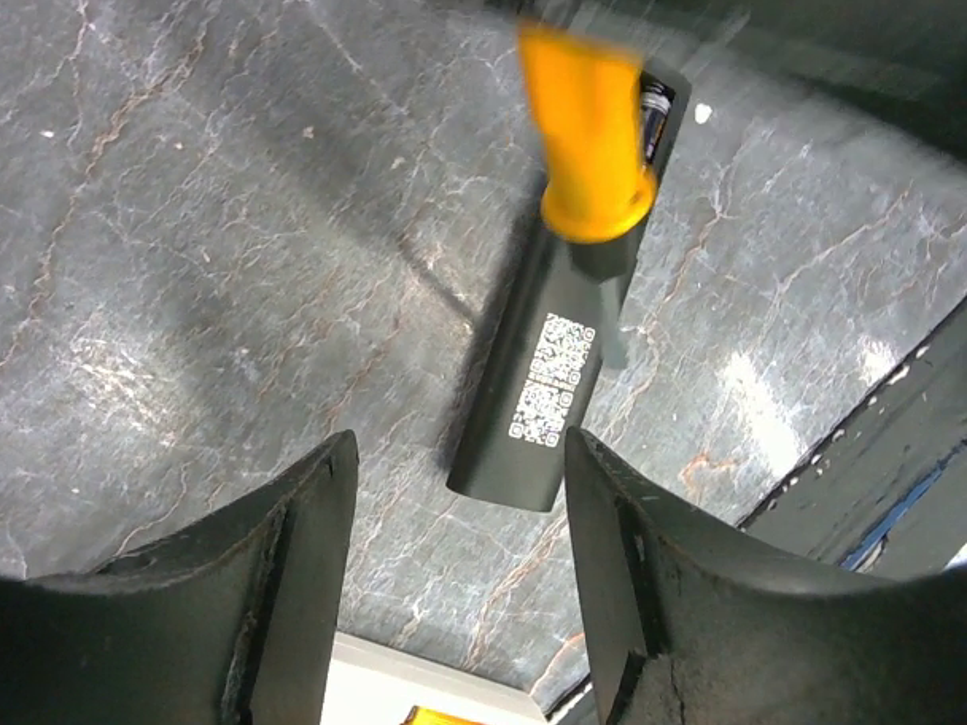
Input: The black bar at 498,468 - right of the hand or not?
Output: Yes.
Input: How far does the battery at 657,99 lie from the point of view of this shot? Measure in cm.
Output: 20.0 centimetres.
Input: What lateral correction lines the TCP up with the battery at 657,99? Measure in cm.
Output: Right by 6.4 centimetres.
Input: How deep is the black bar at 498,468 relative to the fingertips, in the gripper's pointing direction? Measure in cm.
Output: 2.2 centimetres.
